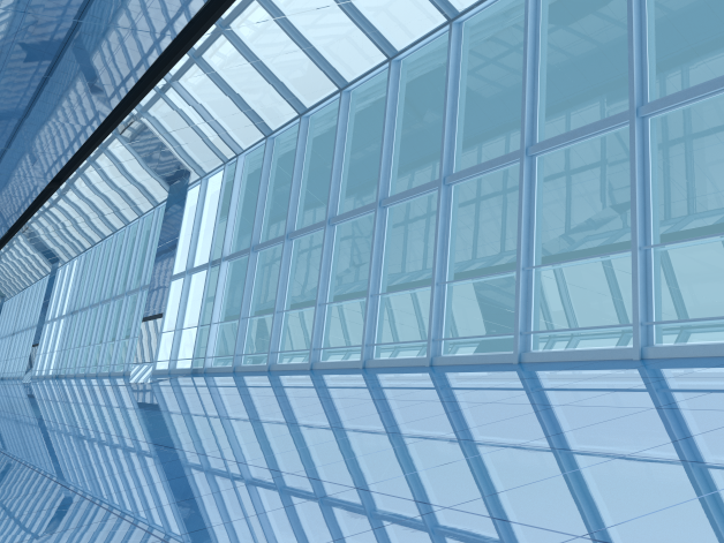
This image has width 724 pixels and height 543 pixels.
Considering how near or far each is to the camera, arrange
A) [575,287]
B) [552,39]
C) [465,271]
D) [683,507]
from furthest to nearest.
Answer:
[552,39], [575,287], [465,271], [683,507]

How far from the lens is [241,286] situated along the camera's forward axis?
39.1 meters

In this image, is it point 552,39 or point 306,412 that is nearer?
point 306,412

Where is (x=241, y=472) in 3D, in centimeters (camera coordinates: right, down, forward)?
(-76, 120, 692)

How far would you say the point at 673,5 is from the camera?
4912cm

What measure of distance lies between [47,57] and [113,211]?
16783mm

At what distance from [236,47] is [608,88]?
38744 millimetres

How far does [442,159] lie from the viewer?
1342cm

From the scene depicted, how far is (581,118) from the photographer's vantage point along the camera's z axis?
45.1 meters

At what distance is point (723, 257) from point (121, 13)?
43582 millimetres

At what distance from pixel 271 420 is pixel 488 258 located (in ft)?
101

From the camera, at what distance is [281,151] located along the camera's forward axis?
40.5 meters

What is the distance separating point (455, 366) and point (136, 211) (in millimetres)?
18614

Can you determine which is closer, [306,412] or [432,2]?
[306,412]

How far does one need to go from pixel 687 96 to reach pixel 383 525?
5.98 meters

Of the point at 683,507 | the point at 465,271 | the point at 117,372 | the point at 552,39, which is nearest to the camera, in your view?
the point at 683,507

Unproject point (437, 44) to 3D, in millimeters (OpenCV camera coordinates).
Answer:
(3381, -9810, 42856)

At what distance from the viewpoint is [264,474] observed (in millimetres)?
6649

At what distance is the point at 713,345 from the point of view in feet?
28.4

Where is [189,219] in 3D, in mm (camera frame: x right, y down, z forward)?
(-3878, -1167, 22720)

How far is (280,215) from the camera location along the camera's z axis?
1524 inches

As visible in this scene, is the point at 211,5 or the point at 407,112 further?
the point at 407,112

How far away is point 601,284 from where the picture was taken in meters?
43.7
